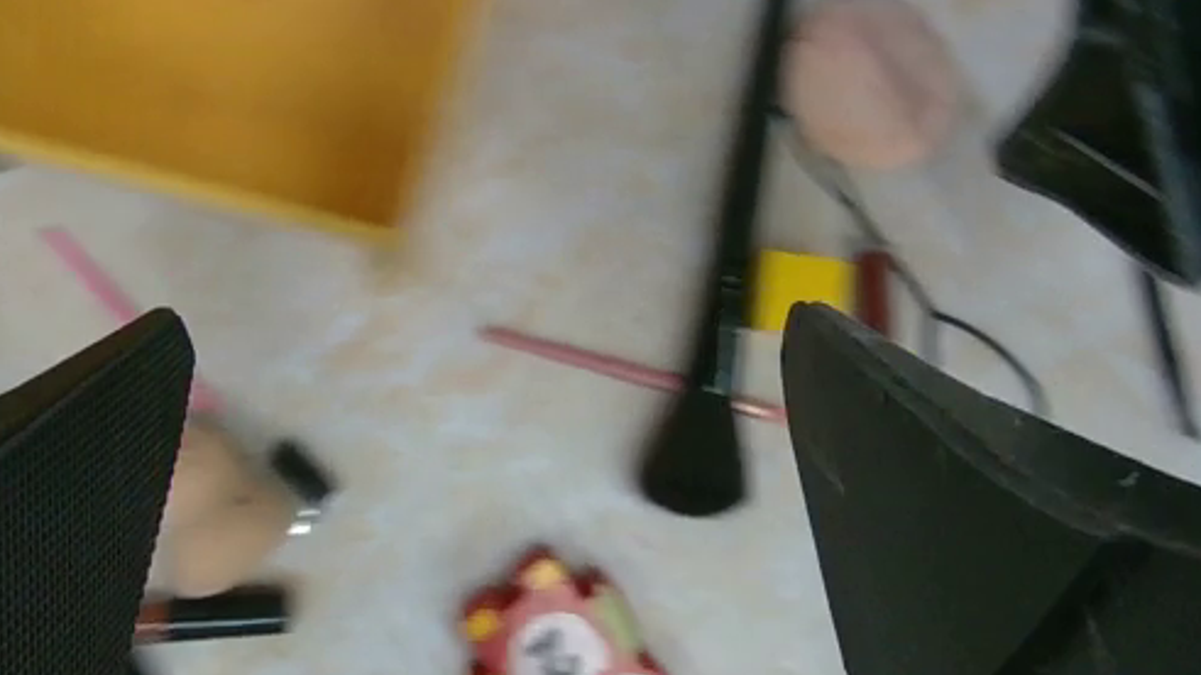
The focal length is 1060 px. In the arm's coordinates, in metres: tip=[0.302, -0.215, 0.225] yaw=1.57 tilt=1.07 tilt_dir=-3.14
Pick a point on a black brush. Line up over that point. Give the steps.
Black brush: pixel (693, 475)
Going straight down, the gripper lands at: (489, 377)
Error right in the image ≈ 0.065 m
Error up in the image ≈ -0.031 m
Image right, in the arm's axes = (cos(yaw), sin(yaw)) = (cos(1.57), sin(1.57)) = (0.001, 1.000)
Image up, in the arm's axes = (-sin(yaw), cos(yaw)) = (-1.000, 0.001)
Move = error right × image right + error up × image up = 0.065 × (0.001, 1.000) + (-0.031) × (-1.000, 0.001) = (0.031, 0.065) m
Target = tip + move = (0.302, -0.215) + (0.031, 0.065) = (0.333, -0.150) m
Length of the move = √(0.031² + 0.065²) = 0.072 m
Lined up before the move (within 0.02 m)? 0.072 ≥ 0.02, so no
